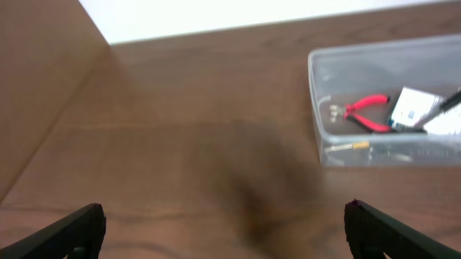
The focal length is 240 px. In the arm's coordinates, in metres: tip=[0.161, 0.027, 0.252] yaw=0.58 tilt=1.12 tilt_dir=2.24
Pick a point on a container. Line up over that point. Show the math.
Container: at (356, 71)
Spot straight below the gripper: below the image
Offset right in the image ≈ 0.186 m
Offset up in the image ≈ 0.307 m
Image right, in the arm's axes = (cos(yaw), sin(yaw)) = (cos(0.58), sin(0.58)) = (0.836, 0.548)
Image up, in the arm's axes = (-sin(yaw), cos(yaw)) = (-0.548, 0.836)
Move = offset right * image right + offset up * image up = 0.186 * (0.836, 0.548) + 0.307 * (-0.548, 0.836) = (-0.013, 0.359) m
Target = tip + move = (0.161, 0.027) + (-0.013, 0.359) = (0.148, 0.386) m
Length of the move = sqrt((-0.013)^2 + 0.359^2) = 0.359 m
Lined up before the move (within 0.02 m)? 0.359 >= 0.02, so no
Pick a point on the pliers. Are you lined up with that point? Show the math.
Pliers: at (377, 99)
Spot straight below the gripper: below the image
Offset right in the image ≈ 0.218 m
Offset up in the image ≈ 0.267 m
Image right, in the arm's axes = (cos(yaw), sin(yaw)) = (cos(0.58), sin(0.58)) = (0.836, 0.548)
Image up, in the arm's axes = (-sin(yaw), cos(yaw)) = (-0.548, 0.836)
Move = offset right * image right + offset up * image up = 0.218 * (0.836, 0.548) + 0.267 * (-0.548, 0.836) = (0.036, 0.343) m
Target = tip + move = (0.161, 0.027) + (0.036, 0.343) = (0.197, 0.370) m
Length of the move = sqrt(0.036^2 + 0.343^2) = 0.345 m
Lined up (within 0.02 m)? 0.345 >= 0.02, so no
